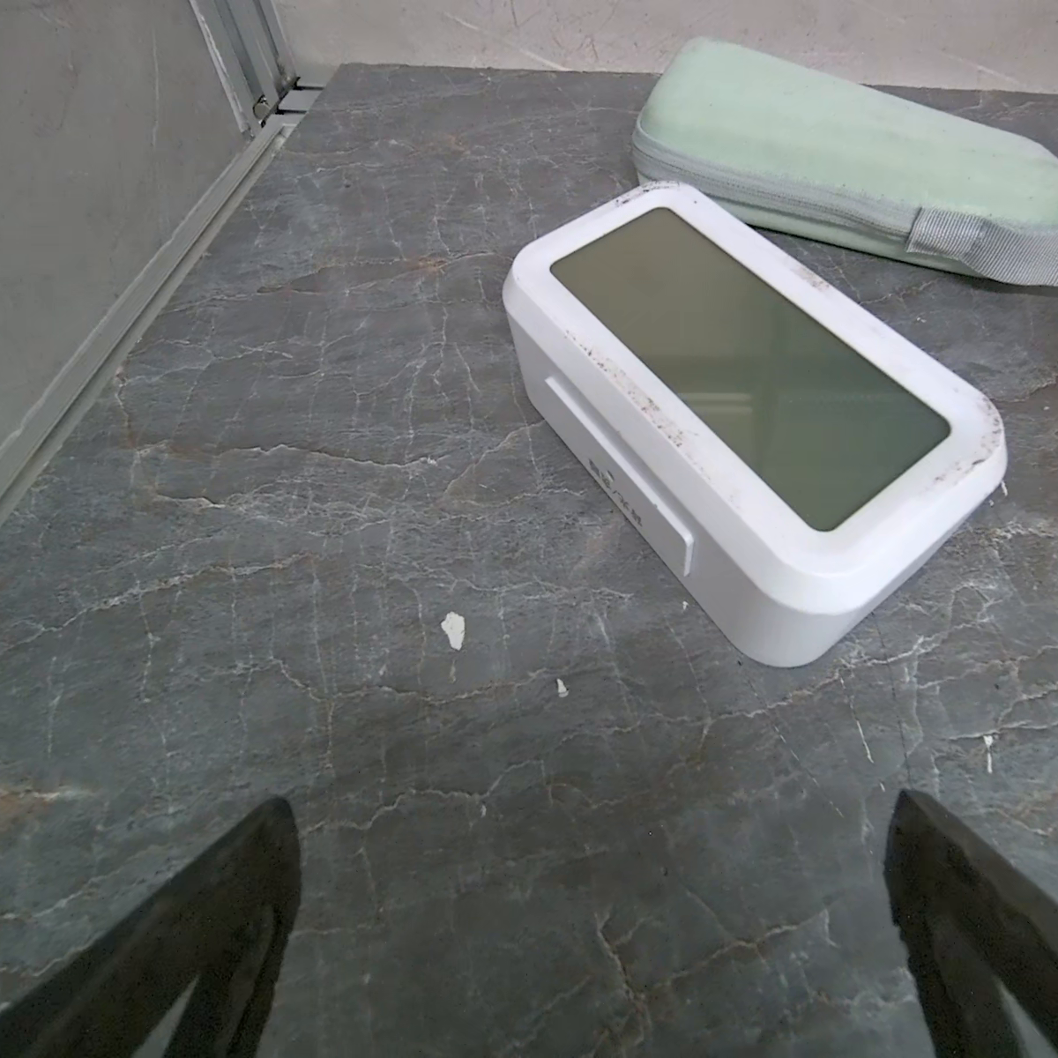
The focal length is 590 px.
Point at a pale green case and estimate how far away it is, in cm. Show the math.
Position in the image: (827, 160)
Edges: (885, 256), (932, 110)
Size in pixels = sqrt((932 - 885)**2 + (256 - 110)**2) = 153 px
Real size ~ 6.0 cm
Distance = focal length * real size / size in pixels = 590 * 6.0 / 153 = 23.1 cm
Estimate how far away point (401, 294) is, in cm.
24.5
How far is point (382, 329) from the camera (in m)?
0.23
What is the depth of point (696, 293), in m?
0.17
